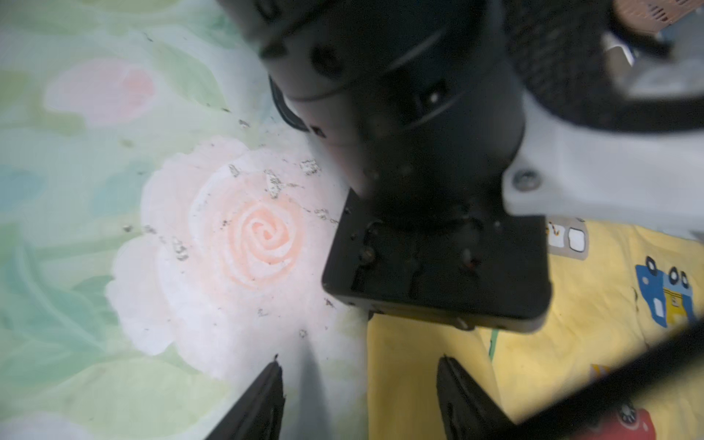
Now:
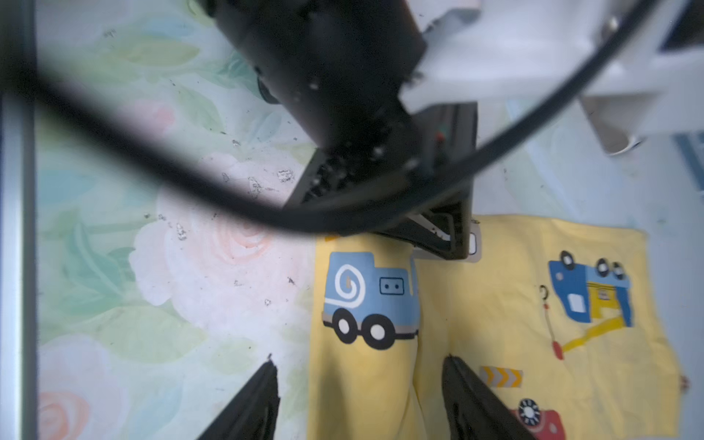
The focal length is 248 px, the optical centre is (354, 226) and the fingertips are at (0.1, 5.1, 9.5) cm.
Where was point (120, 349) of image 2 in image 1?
[105, 425]
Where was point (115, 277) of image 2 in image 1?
[87, 322]
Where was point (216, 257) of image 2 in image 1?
[232, 281]
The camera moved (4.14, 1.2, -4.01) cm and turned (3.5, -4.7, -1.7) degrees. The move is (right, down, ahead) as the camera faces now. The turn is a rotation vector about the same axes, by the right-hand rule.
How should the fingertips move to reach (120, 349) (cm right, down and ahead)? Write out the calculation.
In image 1: (105, 425)
Lens distortion: small
Without the rotation = (105, 425) rotated by (-3.5, 4.7, 1.7) degrees = (126, 427)
Disparity in y = 427 − 349 = 78 px
Pixels from centre = 427 − 226 = 201 px
Depth = (focal length × move down − pixels from centre × move ahead) / disparity = (248 × 1.2 − 201 × (-4.01)) / 78 = (297.6 − (-806.01)) / 78 = 1103.61 / 78 = 14.1 cm
Right of the camera ≈ -13.4 cm
Down from the camera ≈ 6.6 cm
From the fingertips = (right, down, depth) − fingertips = (-13.4, 6.6, 14.1) − (0.1, 5.1, 9.5) = (-13.5, 1.5, 4.6) cm
Would the fingertips close on that exact spot? no
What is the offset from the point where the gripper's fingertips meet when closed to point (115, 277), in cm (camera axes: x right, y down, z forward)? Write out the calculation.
In image 1: (87, 322)
Lens distortion: small
Without the rotation = (87, 322) rotated by (-3.5, 4.7, 1.7) degrees = (119, 324)
Disparity in y = 324 − 277 = 47 px
Pixels from centre = 324 − 226 = 98 px
Depth = (focal length × move down − pixels from centre × move ahead) / disparity = (248 × 1.2 − 98 × (-4.01)) / 47 = (297.6 − (-392.98)) / 47 = 690.58 / 47 = 14.7 cm
Right of the camera ≈ -14.3 cm
Down from the camera ≈ 2.8 cm
From the fingertips = (right, down, depth) − fingertips = (-14.3, 2.8, 14.7) − (0.1, 5.1, 9.5) = (-14.4, -2.3, 5.2) cm
Would the fingertips close on that exact spot? no
